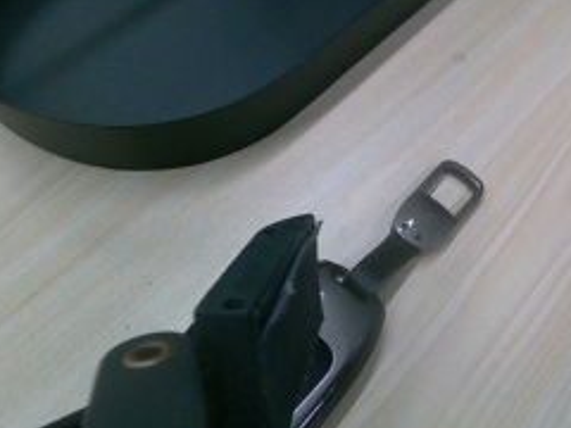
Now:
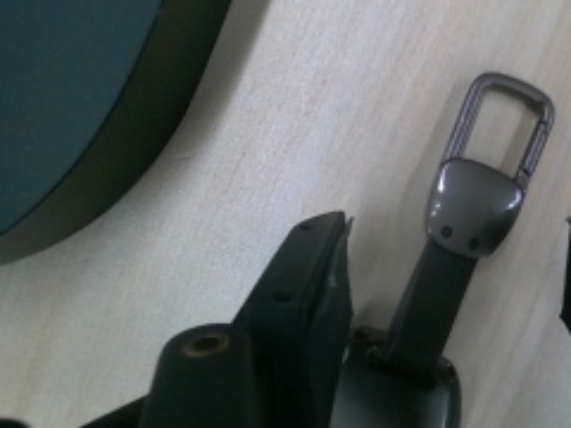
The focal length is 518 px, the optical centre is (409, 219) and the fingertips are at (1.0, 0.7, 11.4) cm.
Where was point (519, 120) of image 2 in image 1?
[463, 194]
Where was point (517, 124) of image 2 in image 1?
[461, 195]
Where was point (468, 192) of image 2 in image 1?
[424, 212]
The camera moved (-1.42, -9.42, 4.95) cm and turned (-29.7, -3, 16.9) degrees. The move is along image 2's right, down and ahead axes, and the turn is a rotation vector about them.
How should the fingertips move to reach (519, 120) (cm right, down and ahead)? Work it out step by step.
Match in image 1: (463, 194)
Lens distortion: small
Without the rotation = (463, 194) rotated by (29.7, 3, -16.9) degrees = (447, -131)
Parallax in y = -131 - 120 = -251 px
Pixels from centre = -131 - 219 = -350 px
Depth = (focal length · move down - pixels from centre · move ahead) / parallax = (518 · (-9.42) - (-350) · 4.95) / (-251) = (-4879.56 - (-1732.5)) / (-251) = -3147.06 / (-251) = 12.5 cm
Right of the camera = (x - centre x) · depth / focal length = (519 - 409) · 12.5 / 518 = 2.7 cm
Down from the camera = (y - centre y) · depth / focal length = (120 - 219) · 12.5 / 518 = -2.4 cm
From the fingertips = (right, down, depth) - fingertips = (2.7, -2.4, 12.5) - (1.0, 0.7, 11.4) = (1.7, -3.1, 1.1) cm
Is that point where the fingertips would close? no
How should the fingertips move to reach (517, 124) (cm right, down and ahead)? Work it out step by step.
Match in image 1: (461, 195)
Lens distortion: small
Without the rotation = (461, 195) rotated by (29.7, 3, -16.9) degrees = (445, -129)
Parallax in y = -129 - 124 = -253 px
Pixels from centre = -129 - 219 = -348 px
Depth = (focal length · move down - pixels from centre · move ahead) / parallax = (518 · (-9.42) - (-348) · 4.95) / (-253) = (-4879.56 - (-1722.6)) / (-253) = -3156.96 / (-253) = 12.5 cm
Right of the camera = (x - centre x) · depth / focal length = (517 - 409) · 12.5 / 518 = 2.6 cm
Down from the camera = (y - centre y) · depth / focal length = (124 - 219) · 12.5 / 518 = -2.3 cm
From the fingertips = (right, down, depth) - fingertips = (2.6, -2.3, 12.5) - (1.0, 0.7, 11.4) = (1.6, -3.0, 1.1) cm
Is that point where the fingertips would close? no
